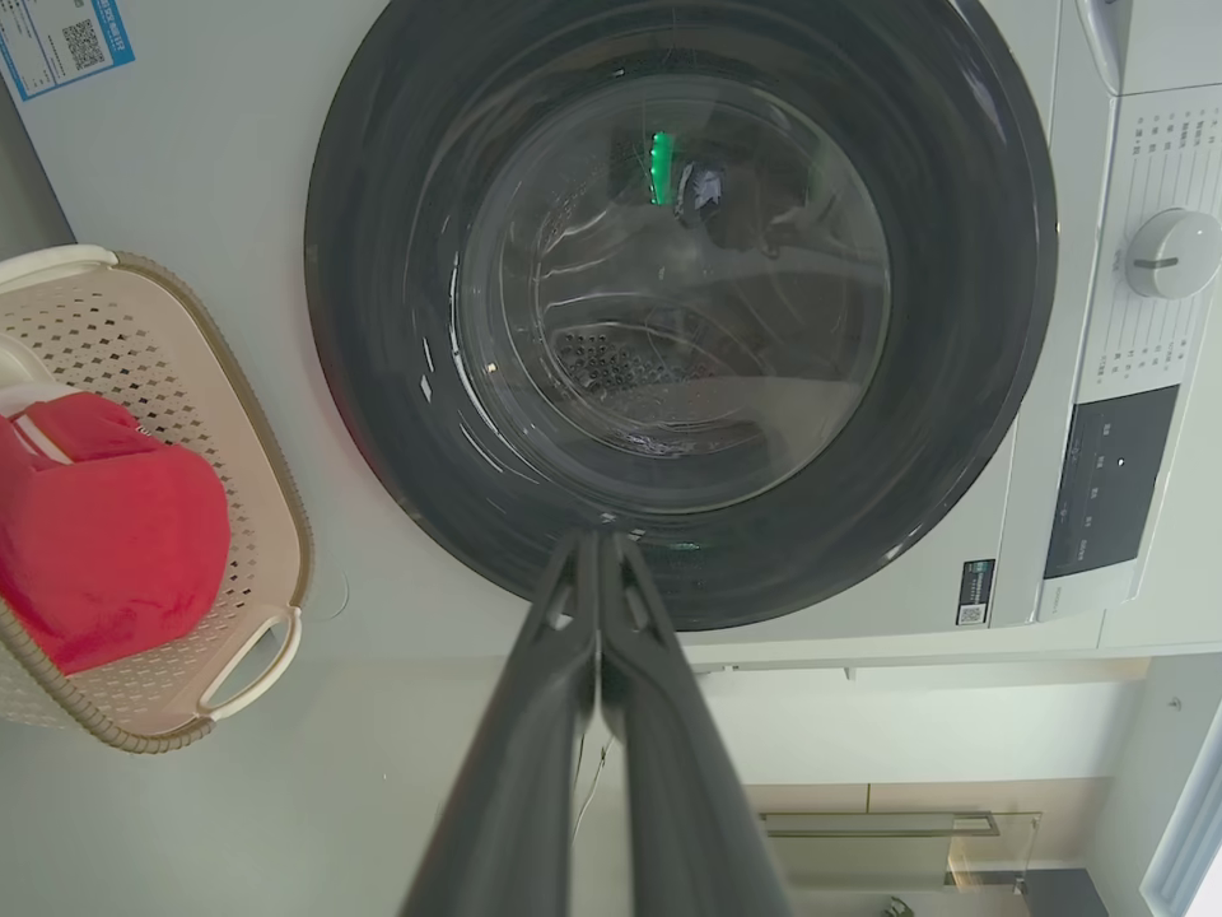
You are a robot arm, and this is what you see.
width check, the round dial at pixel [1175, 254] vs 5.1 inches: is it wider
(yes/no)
no
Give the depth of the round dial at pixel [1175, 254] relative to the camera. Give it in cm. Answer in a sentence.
In camera coordinates, the round dial at pixel [1175, 254] has a depth of 40 centimetres.
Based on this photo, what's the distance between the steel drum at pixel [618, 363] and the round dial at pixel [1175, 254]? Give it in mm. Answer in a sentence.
Measured in 3D, the distance from the steel drum at pixel [618, 363] to the round dial at pixel [1175, 254] is 384 millimetres.
